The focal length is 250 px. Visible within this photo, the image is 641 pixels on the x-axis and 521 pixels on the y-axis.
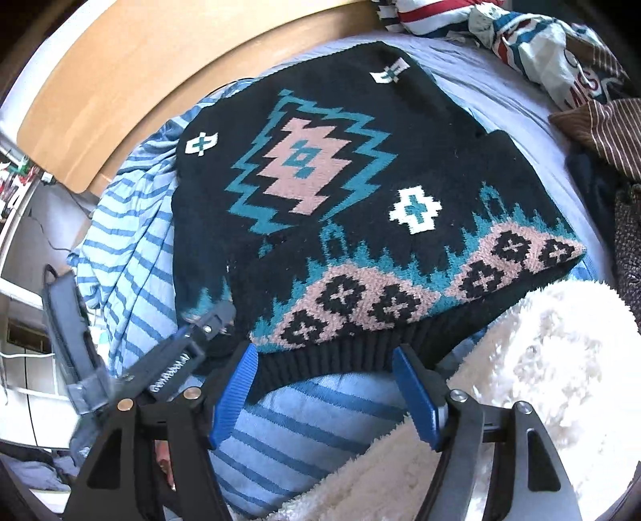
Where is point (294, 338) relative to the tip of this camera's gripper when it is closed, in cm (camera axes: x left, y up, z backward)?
(2.5, -1.8, -8.4)

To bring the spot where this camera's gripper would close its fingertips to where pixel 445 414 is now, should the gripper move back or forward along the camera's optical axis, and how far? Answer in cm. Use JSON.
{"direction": "back", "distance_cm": 6.4}

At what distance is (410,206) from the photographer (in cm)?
20.8

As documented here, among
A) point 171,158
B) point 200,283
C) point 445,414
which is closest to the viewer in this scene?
point 445,414

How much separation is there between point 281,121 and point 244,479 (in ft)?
1.539

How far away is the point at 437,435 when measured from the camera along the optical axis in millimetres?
60

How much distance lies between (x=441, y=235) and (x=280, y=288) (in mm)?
151

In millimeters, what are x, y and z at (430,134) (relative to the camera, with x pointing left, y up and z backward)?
(-134, 174, -247)

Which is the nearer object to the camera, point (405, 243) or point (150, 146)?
point (405, 243)

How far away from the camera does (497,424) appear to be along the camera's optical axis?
58 millimetres

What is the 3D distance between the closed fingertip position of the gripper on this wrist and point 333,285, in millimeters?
87

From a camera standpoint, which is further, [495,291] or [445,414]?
[495,291]

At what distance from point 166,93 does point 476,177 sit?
26.36 inches

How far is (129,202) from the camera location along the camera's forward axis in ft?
1.122

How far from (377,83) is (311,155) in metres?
0.184

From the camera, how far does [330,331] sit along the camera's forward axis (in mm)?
210

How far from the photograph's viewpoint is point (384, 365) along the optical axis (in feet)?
0.647

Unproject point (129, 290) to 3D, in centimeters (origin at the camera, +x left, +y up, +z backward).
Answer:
(29.9, -2.1, -29.9)

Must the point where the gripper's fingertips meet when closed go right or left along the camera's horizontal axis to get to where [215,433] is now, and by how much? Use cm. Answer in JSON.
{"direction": "left", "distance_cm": 3.5}

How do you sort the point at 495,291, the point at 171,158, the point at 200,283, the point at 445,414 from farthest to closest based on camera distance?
the point at 171,158 > the point at 200,283 > the point at 495,291 > the point at 445,414

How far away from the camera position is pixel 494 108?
0.243 meters

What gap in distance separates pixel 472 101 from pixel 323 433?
0.483 meters

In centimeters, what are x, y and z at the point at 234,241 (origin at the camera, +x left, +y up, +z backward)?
(10.0, 4.0, -27.2)

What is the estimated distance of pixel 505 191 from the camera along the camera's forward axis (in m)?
0.178

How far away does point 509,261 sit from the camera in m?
0.170

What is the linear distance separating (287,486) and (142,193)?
1.632 feet

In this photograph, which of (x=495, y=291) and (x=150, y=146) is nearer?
(x=495, y=291)
